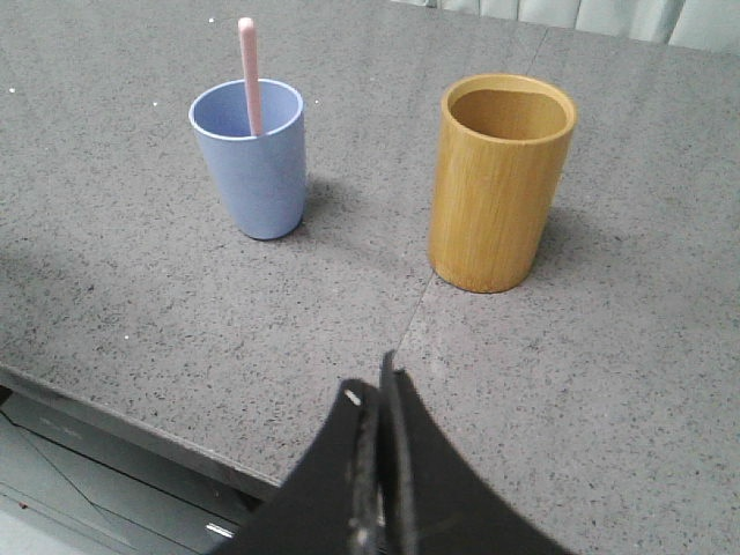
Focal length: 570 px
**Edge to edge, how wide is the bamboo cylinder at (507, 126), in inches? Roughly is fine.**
3

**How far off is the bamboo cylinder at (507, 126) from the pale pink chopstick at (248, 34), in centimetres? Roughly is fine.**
19

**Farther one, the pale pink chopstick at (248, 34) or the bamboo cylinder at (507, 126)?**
bamboo cylinder

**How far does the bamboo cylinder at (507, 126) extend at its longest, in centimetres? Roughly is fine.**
15

